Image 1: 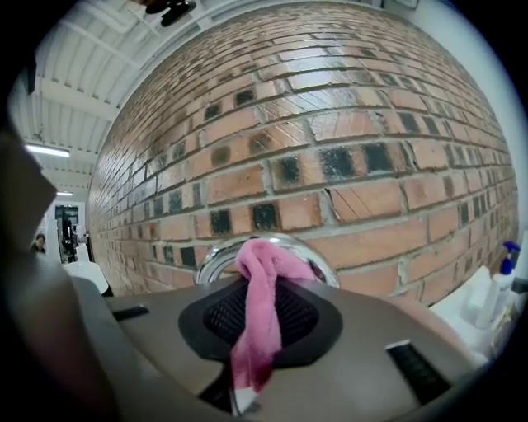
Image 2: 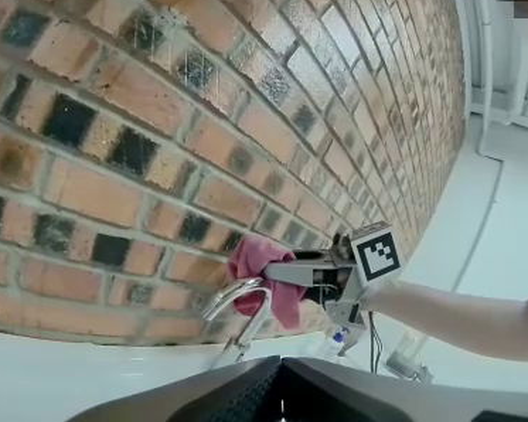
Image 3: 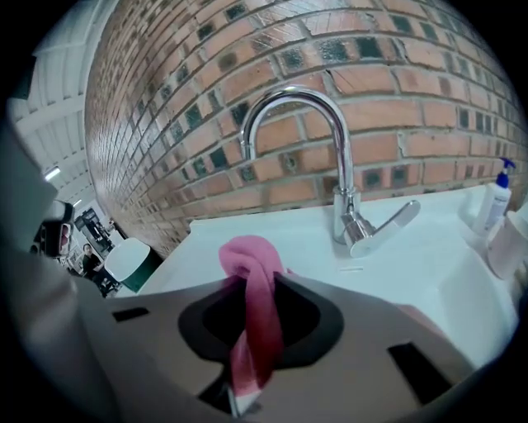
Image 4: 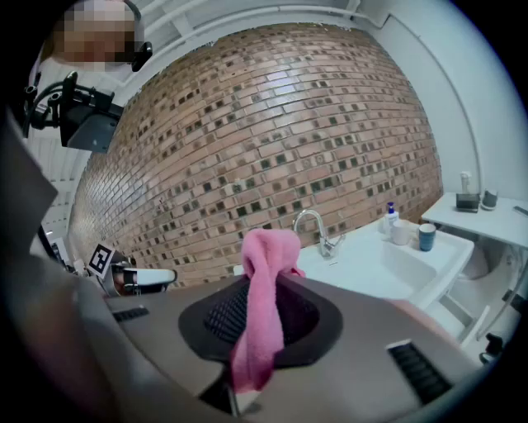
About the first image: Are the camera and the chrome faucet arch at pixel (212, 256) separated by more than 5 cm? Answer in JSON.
{"result": true}

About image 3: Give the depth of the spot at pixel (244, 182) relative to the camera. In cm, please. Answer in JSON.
{"result_cm": 29.6}

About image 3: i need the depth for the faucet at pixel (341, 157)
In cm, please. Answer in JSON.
{"result_cm": 14.2}

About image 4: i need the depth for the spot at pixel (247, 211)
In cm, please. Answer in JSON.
{"result_cm": 62.4}

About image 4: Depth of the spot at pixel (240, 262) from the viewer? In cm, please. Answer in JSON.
{"result_cm": 67.6}

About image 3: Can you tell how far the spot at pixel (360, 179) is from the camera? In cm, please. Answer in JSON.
{"result_cm": 20.9}

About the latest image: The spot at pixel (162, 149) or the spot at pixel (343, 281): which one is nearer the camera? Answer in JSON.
{"result": "spot at pixel (343, 281)"}

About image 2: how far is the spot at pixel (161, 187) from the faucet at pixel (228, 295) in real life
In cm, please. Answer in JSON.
{"result_cm": 16.3}

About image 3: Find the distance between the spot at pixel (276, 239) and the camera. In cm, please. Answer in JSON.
{"result_cm": 28.9}

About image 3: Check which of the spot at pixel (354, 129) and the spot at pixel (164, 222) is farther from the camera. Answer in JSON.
{"result": "spot at pixel (164, 222)"}

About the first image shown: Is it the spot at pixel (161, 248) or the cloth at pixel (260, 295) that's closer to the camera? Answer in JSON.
{"result": "cloth at pixel (260, 295)"}

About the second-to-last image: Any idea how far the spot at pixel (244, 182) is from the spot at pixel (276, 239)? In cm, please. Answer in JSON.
{"result_cm": 15.6}

